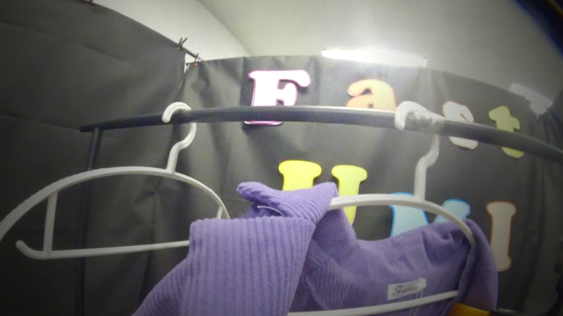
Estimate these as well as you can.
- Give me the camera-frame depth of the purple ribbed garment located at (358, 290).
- 0.186 m
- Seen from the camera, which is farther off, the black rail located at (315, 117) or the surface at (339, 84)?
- the surface at (339, 84)
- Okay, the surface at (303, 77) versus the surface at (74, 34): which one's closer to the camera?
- the surface at (74, 34)
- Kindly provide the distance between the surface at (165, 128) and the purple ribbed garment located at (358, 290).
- 1.187 m
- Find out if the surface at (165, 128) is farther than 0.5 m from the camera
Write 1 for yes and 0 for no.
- 1
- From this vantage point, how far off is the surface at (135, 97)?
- 1.036 m
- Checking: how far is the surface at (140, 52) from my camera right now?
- 1.103 m
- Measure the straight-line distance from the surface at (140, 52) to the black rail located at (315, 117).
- 1.233 m
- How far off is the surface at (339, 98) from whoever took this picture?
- 1.178 m
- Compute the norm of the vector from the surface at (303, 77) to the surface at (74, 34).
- 1.046 m
